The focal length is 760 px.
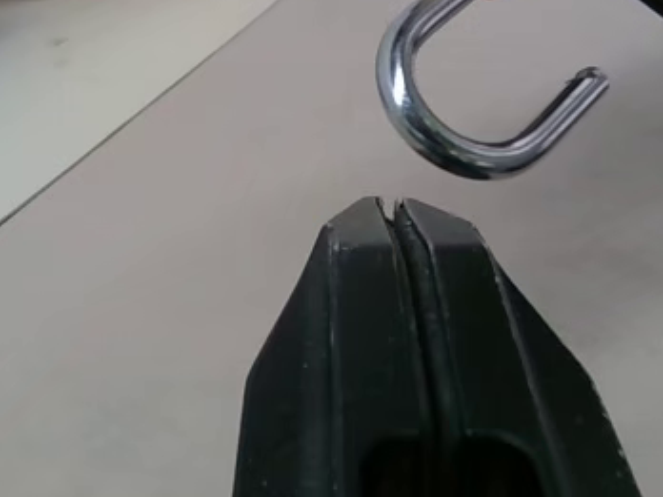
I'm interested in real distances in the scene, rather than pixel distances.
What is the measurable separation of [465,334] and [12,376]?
0.22m

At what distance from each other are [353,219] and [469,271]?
1.7cm

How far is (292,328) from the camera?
7.1cm

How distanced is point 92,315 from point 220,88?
0.15 m

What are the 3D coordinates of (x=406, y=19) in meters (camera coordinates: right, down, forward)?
(0.011, -0.033, 0.107)

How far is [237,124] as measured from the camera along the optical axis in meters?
0.34

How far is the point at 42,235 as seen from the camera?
0.30 metres

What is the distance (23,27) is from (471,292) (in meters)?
0.46

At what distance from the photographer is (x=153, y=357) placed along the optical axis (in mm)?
249

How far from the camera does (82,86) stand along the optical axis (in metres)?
0.39

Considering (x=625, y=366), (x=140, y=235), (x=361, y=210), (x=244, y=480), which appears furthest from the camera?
(x=140, y=235)

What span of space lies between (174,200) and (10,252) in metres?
0.07

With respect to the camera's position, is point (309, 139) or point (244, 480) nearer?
point (244, 480)

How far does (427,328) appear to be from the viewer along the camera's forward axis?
69 mm

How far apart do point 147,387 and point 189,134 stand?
14.1 centimetres

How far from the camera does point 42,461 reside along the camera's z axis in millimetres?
225

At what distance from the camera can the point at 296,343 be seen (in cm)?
6.9

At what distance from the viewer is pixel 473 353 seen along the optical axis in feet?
0.22

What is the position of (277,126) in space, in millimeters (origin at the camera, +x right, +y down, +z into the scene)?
(-25, -55, 336)

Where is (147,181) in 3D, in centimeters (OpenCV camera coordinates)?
(-7.9, -2.9, 32.0)

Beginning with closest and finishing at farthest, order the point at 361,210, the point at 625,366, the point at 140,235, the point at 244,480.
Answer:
the point at 244,480 → the point at 361,210 → the point at 625,366 → the point at 140,235

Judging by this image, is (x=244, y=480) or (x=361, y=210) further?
(x=361, y=210)
